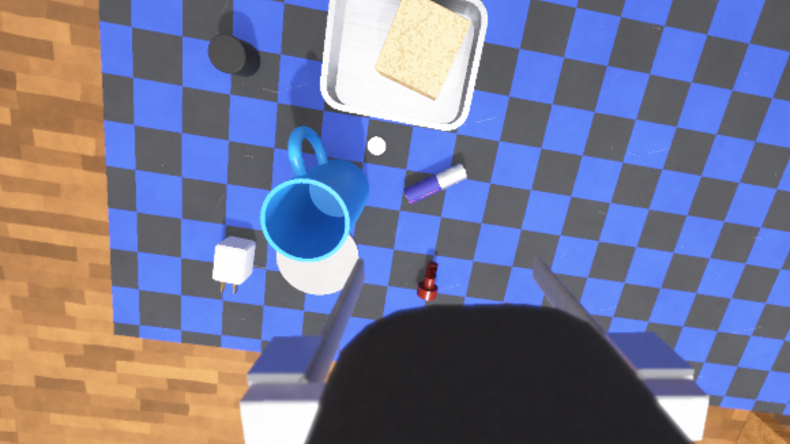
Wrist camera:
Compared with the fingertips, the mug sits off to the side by 5.0 in left.
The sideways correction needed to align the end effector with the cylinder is 7.0 in left.
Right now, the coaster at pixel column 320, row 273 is 10.3 in from the gripper tips.
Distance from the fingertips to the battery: 7.6 in.
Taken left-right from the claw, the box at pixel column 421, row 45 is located 0.5 in left.
